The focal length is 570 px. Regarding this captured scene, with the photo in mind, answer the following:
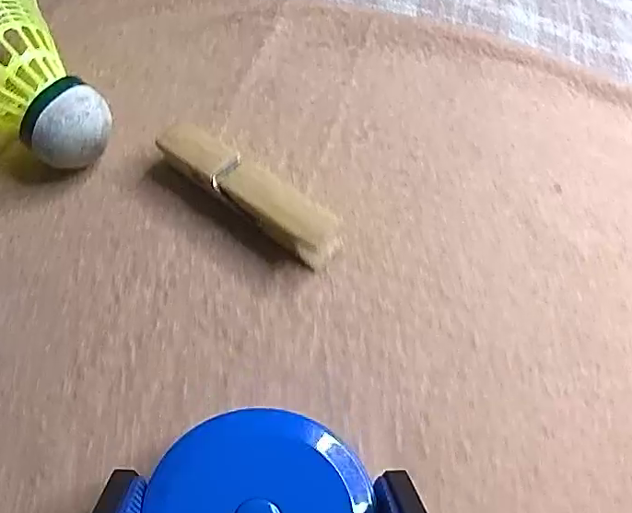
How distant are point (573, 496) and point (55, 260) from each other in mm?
155

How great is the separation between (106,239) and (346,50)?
0.105 meters

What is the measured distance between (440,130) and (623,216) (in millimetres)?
64

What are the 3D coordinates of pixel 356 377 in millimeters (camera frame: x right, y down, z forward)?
(10, 29, 137)

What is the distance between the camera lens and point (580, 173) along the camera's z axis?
16.8 centimetres

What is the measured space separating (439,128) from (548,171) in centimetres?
3.7

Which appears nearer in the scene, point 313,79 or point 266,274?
point 266,274

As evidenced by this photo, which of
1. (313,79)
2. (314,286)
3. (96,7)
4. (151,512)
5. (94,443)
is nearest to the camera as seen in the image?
(151,512)

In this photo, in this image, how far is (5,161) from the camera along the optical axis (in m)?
0.172

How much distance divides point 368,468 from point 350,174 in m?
0.083

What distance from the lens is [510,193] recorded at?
163 millimetres

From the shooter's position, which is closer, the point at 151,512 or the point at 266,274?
the point at 151,512

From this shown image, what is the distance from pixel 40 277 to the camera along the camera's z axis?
0.150 m

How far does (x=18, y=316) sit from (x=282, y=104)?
104mm

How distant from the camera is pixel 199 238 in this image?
0.510ft

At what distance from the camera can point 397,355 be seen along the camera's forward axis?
13.9 centimetres

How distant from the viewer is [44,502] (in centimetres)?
12.0

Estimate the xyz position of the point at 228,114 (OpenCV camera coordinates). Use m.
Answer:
(-0.027, -0.046, 0.178)

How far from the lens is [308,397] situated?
0.440ft

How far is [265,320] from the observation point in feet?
0.472

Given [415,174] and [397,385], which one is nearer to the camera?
[397,385]

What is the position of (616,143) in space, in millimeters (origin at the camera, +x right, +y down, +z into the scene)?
(104, -42, 174)

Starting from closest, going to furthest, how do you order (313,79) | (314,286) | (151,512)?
(151,512) < (314,286) < (313,79)
